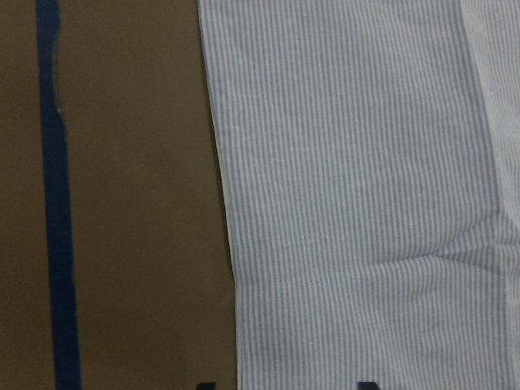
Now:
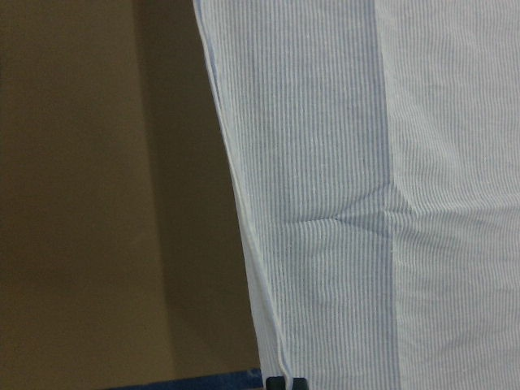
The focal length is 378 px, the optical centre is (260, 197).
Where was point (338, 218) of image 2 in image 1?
[439, 254]
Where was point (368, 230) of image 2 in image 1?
[476, 266]
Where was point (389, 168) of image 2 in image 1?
[496, 194]
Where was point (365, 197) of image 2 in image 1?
[470, 229]
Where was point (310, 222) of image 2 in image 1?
[408, 260]
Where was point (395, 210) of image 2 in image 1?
[507, 242]
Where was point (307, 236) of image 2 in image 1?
[406, 278]
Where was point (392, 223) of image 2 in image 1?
[503, 258]
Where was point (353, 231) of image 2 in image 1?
[457, 269]
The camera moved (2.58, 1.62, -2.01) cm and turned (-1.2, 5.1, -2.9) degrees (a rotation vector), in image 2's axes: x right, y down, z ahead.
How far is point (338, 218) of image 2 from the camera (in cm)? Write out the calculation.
Same point in image 1: (439, 254)
Lens distortion: small
Without the rotation = (439, 254) rotated by (1.2, -5.1, 2.9) degrees = (396, 252)
Disparity in x = 396 - 338 = 58 px
Pixels from centre = 396 - 260 = 136 px
Depth = (focal length · move right - pixels from centre · move ahead) / disparity = (378 · 2.58 - 136 · (-2.01)) / 58 = (975.24 - (-273.36)) / 58 = 1248.6 / 58 = 21.5 cm
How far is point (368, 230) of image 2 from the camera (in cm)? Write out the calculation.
Same point in image 1: (476, 266)
Lens distortion: small
Without the rotation = (476, 266) rotated by (1.2, -5.1, 2.9) degrees = (429, 264)
Disparity in x = 429 - 368 = 61 px
Pixels from centre = 429 - 260 = 169 px
Depth = (focal length · move right - pixels from centre · move ahead) / disparity = (378 · 2.58 - 169 · (-2.01)) / 61 = (975.24 - (-339.69)) / 61 = 1314.93 / 61 = 21.6 cm
